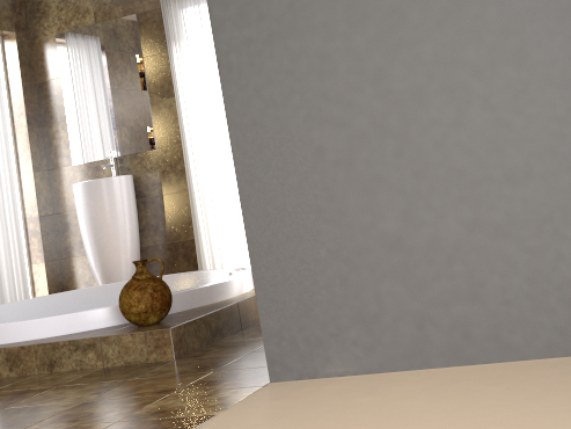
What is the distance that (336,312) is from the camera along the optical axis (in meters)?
3.24

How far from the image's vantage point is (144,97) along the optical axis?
7720 mm

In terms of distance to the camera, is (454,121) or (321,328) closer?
(454,121)

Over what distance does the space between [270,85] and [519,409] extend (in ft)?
4.21

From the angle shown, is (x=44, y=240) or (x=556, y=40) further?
(x=44, y=240)

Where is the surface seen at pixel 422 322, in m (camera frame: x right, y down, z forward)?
(0.40, 0.31, 3.14)

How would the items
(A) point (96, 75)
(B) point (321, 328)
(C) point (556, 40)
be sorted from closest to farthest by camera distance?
(C) point (556, 40), (B) point (321, 328), (A) point (96, 75)

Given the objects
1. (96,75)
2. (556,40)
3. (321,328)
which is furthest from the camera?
(96,75)

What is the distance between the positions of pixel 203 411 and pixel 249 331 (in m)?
1.63

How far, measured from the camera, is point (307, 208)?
10.6 feet

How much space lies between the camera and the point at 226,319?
15.2 feet

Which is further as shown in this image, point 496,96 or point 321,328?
point 321,328

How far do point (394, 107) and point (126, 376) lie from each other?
1559 mm

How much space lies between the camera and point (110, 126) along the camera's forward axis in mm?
7848

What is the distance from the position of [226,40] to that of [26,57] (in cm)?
512

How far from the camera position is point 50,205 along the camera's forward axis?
8079 millimetres

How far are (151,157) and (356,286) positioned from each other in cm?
475

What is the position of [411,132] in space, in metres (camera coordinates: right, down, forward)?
(0.38, -0.25, 3.10)

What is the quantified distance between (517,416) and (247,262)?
16.7ft

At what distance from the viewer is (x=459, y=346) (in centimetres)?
311

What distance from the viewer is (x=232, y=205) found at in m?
7.49

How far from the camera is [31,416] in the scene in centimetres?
341

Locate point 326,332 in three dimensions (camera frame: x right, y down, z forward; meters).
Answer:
(0.12, 0.35, 3.25)
